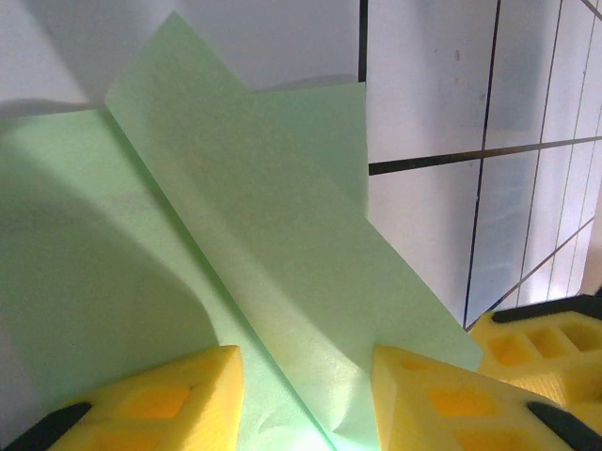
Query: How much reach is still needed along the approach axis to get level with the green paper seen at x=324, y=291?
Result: About 0.6 centimeters
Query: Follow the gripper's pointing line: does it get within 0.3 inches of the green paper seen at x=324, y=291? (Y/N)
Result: N
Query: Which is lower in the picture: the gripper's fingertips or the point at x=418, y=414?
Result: The point at x=418, y=414
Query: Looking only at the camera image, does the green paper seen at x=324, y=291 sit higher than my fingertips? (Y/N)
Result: Y
